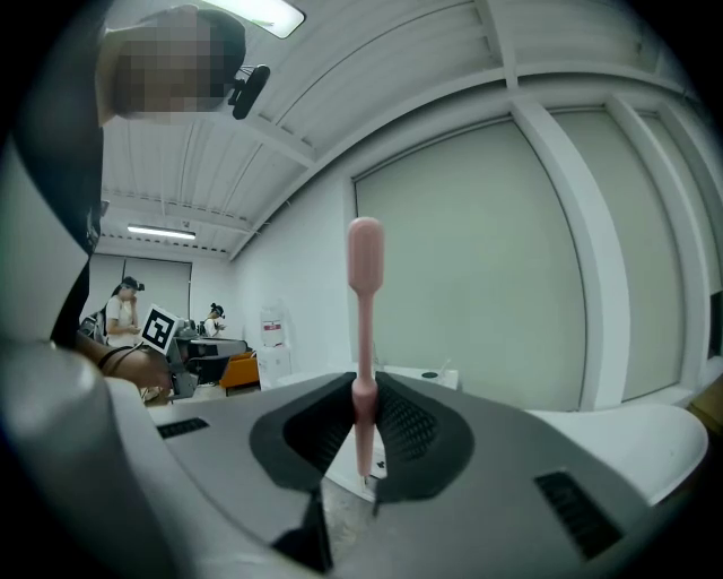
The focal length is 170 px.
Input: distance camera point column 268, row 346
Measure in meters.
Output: 1.78 m
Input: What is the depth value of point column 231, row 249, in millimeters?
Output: 3636 mm
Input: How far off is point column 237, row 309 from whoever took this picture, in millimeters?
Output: 3420 mm
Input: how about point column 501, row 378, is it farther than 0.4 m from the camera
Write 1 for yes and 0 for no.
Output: 1
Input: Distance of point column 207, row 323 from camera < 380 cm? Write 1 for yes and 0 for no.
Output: 1
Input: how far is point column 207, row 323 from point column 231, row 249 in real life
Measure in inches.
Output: 83 in
